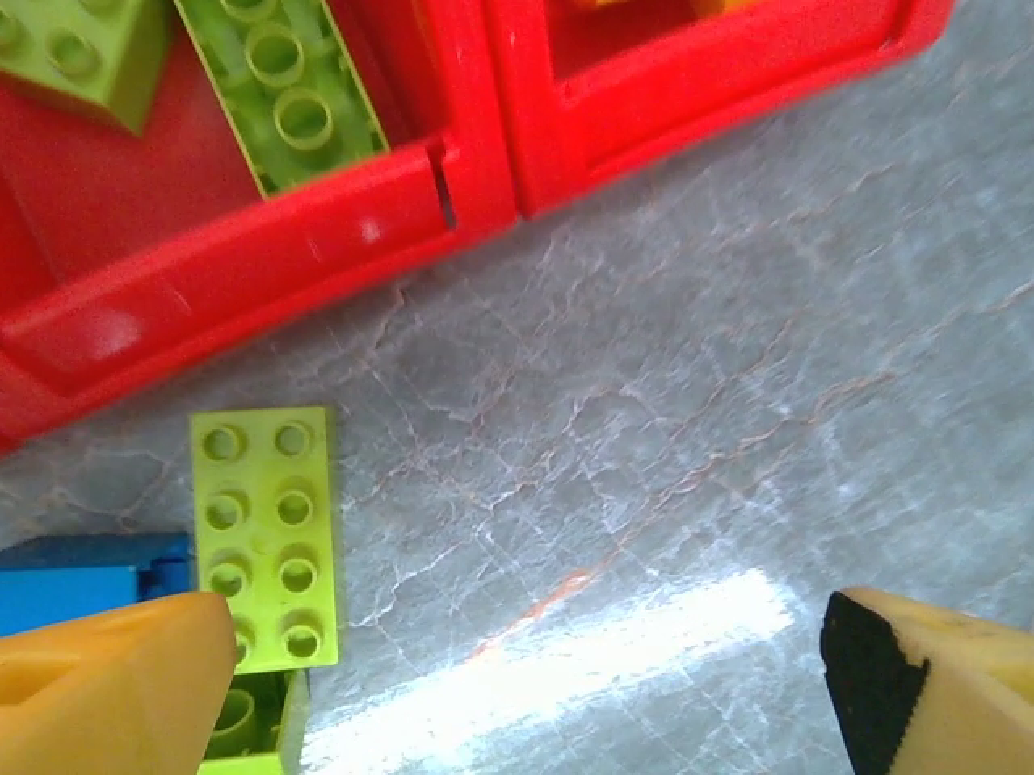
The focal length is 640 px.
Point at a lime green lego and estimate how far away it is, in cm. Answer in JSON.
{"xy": [264, 493], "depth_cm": 15.1}
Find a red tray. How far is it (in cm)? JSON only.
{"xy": [608, 87], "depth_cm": 13.2}
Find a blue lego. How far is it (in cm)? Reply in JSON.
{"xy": [55, 577], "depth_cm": 13.5}
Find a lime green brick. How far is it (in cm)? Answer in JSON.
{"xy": [88, 57], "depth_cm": 13.9}
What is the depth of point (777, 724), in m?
0.191
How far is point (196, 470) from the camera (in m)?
0.149
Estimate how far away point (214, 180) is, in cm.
16.4
